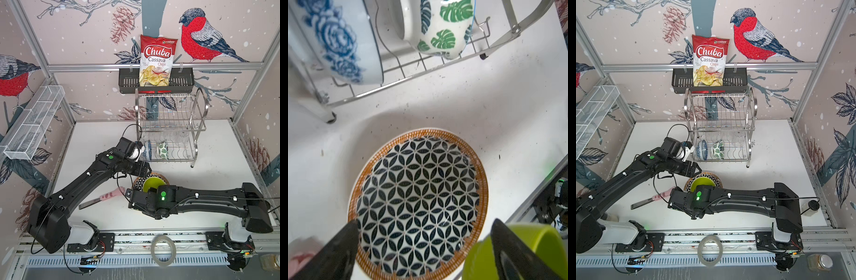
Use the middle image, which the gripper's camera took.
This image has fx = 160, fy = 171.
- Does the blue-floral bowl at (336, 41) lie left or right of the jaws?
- Left.
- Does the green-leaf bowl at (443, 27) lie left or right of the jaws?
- Right.
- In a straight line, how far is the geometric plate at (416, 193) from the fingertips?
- Approx. 14.7 cm.
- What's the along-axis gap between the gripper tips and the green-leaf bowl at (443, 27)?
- Approx. 11.1 cm.
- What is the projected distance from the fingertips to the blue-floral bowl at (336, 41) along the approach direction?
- Approx. 5.9 cm.
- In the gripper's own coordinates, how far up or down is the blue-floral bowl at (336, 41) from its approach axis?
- Up: 9.4 cm.
